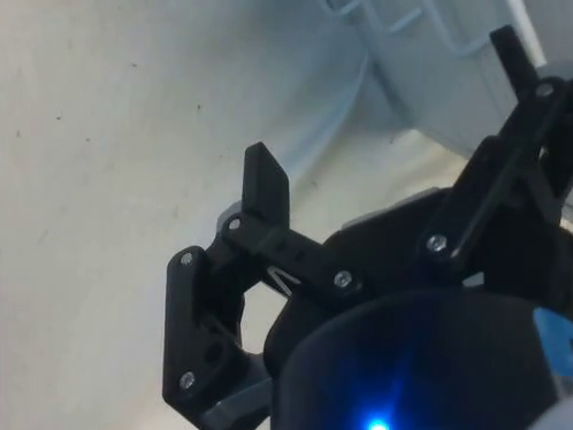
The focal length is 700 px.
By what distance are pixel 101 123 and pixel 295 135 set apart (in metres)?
0.15

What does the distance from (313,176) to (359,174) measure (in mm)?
42

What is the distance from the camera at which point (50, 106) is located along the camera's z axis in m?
0.49

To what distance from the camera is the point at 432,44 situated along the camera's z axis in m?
0.42

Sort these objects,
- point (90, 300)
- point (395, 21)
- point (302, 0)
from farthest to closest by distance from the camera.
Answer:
point (90, 300) > point (302, 0) > point (395, 21)

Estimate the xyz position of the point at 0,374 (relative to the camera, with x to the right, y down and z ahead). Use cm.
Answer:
(-22.5, 12.5, 55.7)

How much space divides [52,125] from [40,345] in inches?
7.09

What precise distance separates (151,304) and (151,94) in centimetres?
17.5

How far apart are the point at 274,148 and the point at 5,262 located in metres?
0.22

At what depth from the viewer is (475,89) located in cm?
40.9

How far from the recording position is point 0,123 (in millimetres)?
485

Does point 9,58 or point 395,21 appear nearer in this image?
point 395,21

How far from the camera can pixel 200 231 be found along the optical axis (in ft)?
1.85

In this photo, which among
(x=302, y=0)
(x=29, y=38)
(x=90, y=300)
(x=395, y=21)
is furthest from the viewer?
(x=90, y=300)

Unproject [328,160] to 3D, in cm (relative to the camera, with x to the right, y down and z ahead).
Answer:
(3.5, -4.5, 57.7)

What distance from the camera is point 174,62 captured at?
506 mm

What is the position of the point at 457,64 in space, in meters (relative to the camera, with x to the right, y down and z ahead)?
(0.099, -0.087, 0.407)

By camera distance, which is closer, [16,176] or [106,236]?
[16,176]

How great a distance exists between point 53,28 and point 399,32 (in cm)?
23.1

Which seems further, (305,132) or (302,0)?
(305,132)

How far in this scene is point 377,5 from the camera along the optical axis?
42.0cm

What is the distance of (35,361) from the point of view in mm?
563

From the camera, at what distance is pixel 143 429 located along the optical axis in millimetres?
621
